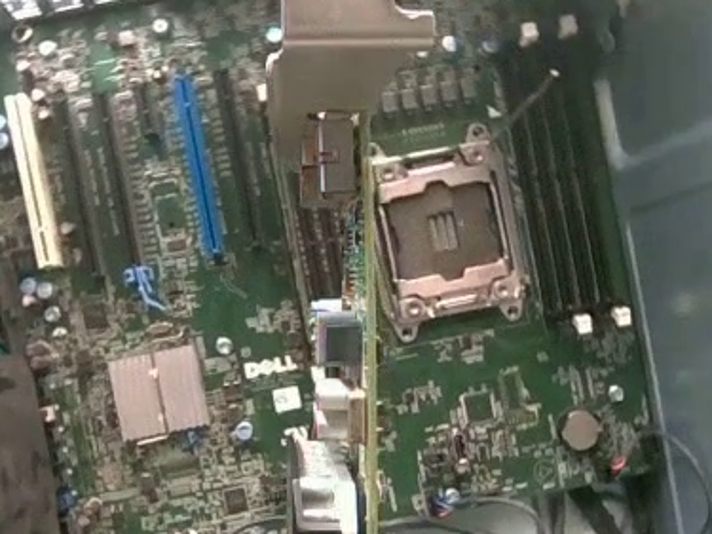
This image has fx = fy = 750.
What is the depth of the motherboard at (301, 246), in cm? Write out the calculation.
True size ~ 31.1 cm
Endpoints: (1, 297), (608, 195)
Size in the image = sqrt((608 - 1)**2 + (297 - 195)**2) = 616 px
Depth = focal length * true size / size in the image = 750 * 31.1 / 616 = 37.9 cm
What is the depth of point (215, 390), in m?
0.383
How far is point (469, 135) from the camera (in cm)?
38.3
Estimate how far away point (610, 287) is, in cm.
38.4
